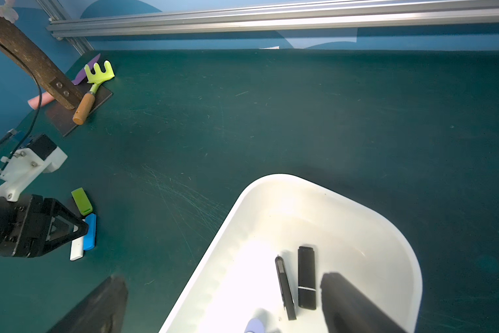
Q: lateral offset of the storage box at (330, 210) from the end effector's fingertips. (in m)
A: right by 0.121 meters
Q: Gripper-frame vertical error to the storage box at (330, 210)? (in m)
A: down by 0.058 meters
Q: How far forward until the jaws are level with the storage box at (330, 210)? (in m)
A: approximately 0.134 meters
